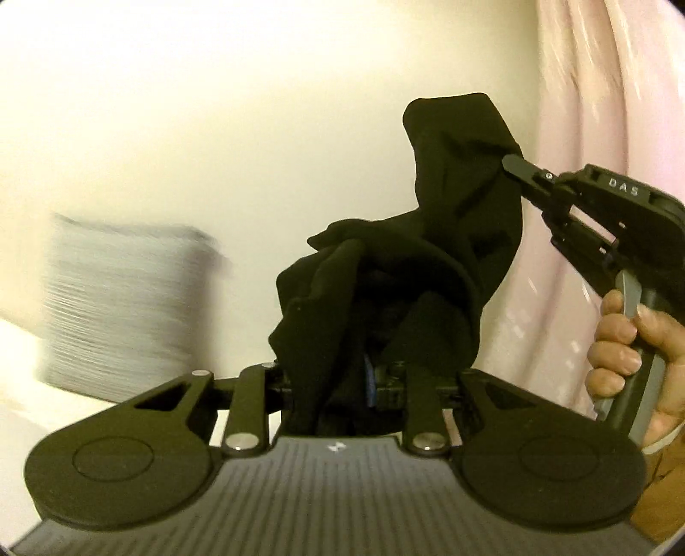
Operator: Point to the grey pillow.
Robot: (120, 300)
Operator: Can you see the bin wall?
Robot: No.
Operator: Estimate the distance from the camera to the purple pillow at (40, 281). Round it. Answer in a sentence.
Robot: This photo doesn't show any purple pillow.
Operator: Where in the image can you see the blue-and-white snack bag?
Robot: The camera can't see the blue-and-white snack bag from here.
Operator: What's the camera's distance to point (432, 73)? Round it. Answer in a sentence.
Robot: From where the picture was taken, point (432, 73) is about 52 centimetres away.
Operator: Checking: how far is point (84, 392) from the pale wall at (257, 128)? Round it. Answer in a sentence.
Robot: The distance from point (84, 392) to the pale wall at (257, 128) is 63 centimetres.
